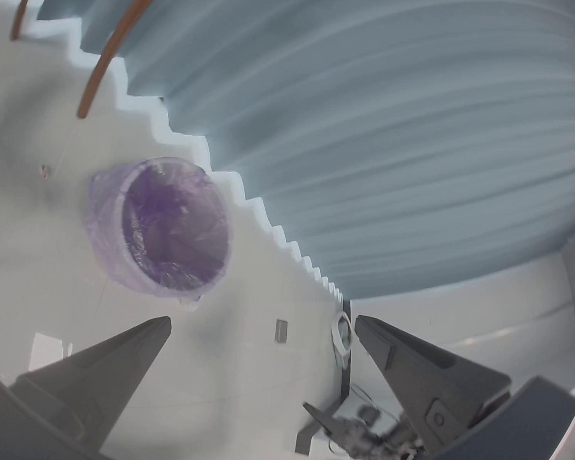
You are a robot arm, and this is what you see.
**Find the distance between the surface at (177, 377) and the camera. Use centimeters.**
42.0 centimeters

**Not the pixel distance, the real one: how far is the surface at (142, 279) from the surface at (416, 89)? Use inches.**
27.9 inches

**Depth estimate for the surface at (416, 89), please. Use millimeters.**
406 millimeters

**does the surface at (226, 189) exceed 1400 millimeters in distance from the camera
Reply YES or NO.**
NO

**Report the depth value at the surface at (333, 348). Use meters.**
1.647 meters

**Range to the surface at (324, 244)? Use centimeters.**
115.0 centimeters

